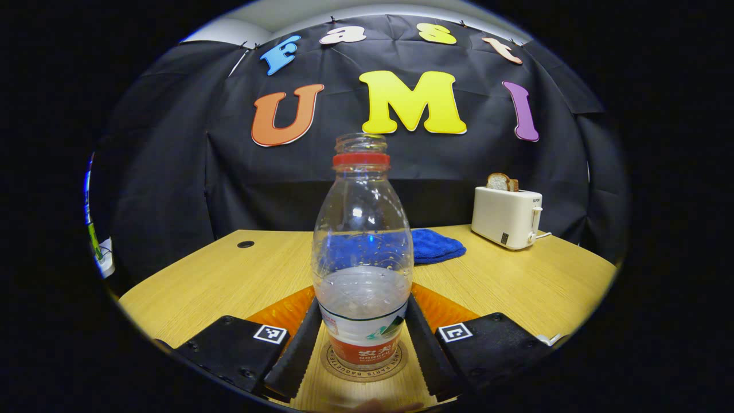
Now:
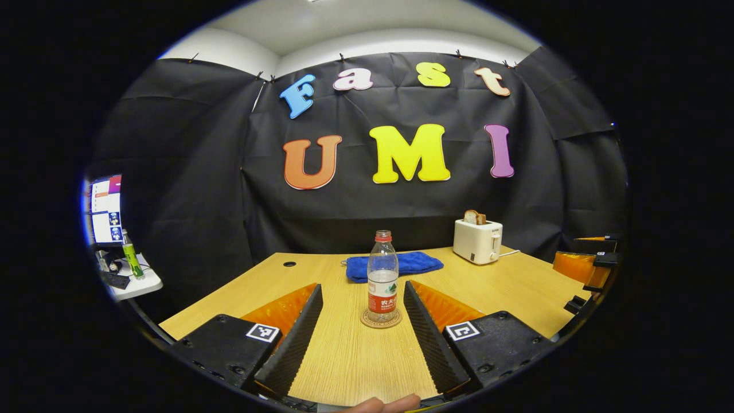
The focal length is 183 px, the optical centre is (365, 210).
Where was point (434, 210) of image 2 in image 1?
[447, 171]
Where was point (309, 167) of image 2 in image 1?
[281, 120]
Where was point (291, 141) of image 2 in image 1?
[264, 96]
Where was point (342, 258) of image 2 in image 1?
[317, 237]
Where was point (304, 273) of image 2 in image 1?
[260, 257]
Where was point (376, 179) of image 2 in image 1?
[367, 128]
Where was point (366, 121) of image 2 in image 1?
[356, 68]
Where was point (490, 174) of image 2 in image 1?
[514, 134]
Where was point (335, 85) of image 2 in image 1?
[322, 40]
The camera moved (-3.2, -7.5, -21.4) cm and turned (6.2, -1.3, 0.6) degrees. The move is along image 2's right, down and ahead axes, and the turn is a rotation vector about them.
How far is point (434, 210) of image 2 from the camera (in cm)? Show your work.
Same point in image 1: (447, 171)
Lens distortion: too large to triangulate
Depth by eye: about 71.3 cm
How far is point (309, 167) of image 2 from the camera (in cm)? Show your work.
Same point in image 1: (281, 120)
Lens distortion: too large to triangulate
Depth by eye: about 78.1 cm
